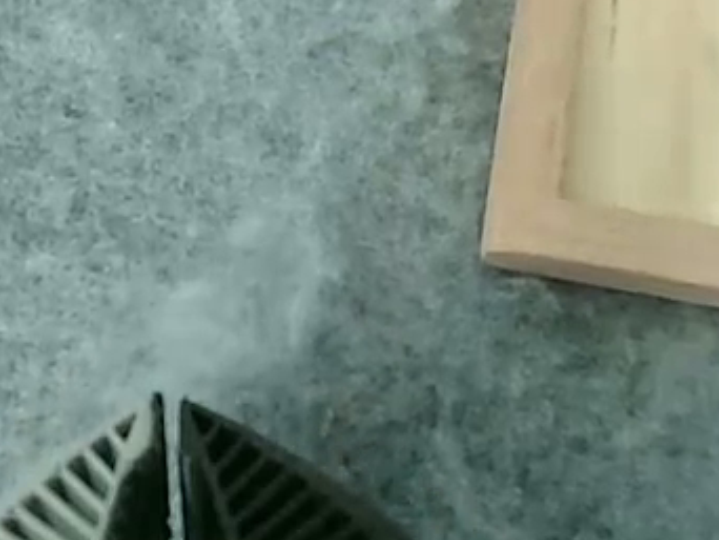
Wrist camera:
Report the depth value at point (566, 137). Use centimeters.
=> It's about 16.5 cm away.
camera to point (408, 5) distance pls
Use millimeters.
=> About 173 mm.
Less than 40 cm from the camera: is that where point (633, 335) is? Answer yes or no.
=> yes
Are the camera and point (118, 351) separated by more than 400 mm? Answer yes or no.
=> no
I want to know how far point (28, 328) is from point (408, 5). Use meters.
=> I get 0.087 m.
